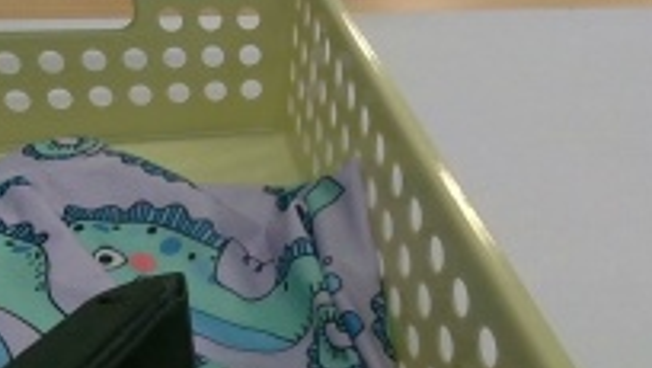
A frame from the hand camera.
1. Is the surface at (151, 116) further away from the camera than the surface at (333, 321)? Yes or no?
Yes
2. What is the Euclidean distance between the patterned cloth at (11, 283) and the surface at (84, 222)? Reply in plain English.
Roughly 30mm.
3. Depth estimate for the patterned cloth at (11, 283), please. Reply in plain English.
It's about 205mm away.
4. is the surface at (84, 222) nearer to camera compared to the surface at (362, 299)
Yes or no?
No
5. Is the surface at (65, 52) located more distant from the camera compared to the surface at (270, 251)? Yes or no?
Yes
6. In this photo, does the surface at (279, 84) lie less than 600mm from the point the shot was taken from? Yes or no?
Yes
7. Please give distance of the surface at (65, 52) from the surface at (333, 321). Reply in plain English.
About 165mm apart.
